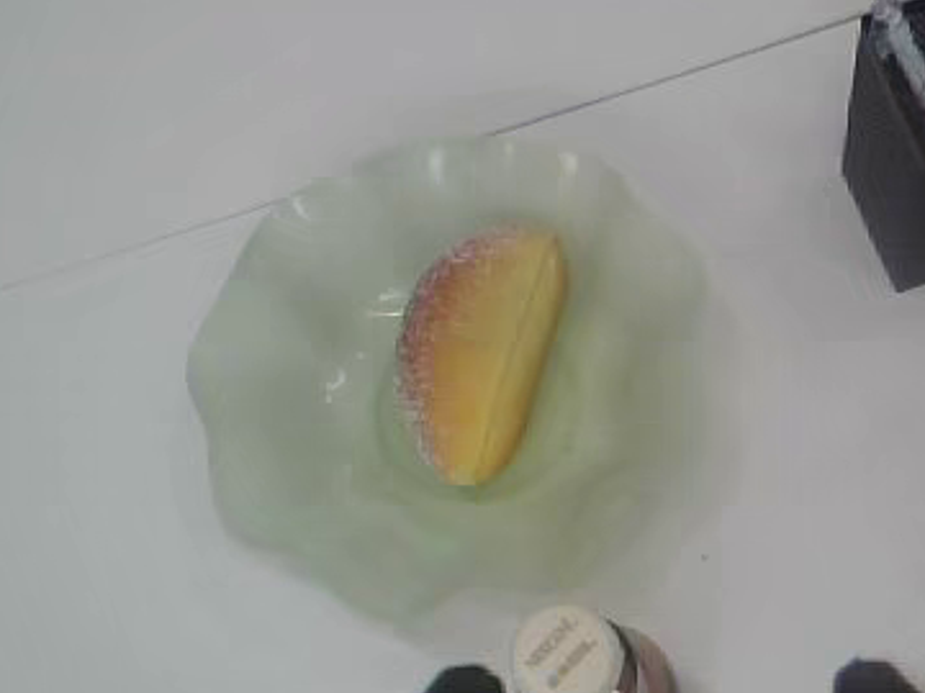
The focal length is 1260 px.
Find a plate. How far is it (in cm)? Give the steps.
Position in the image: (322, 483)
Edges: (203, 420), (700, 329)
Size in the image = √((700 − 203)² + (420 − 329)²) = 505 px
Real size ≈ 20.9 cm
Depth = focal length × real size / size in the image = 1260 × 20.9 / 505 = 52.1 cm
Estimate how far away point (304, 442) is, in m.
0.548
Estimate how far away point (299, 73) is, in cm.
65.4
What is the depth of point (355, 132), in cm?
63.7
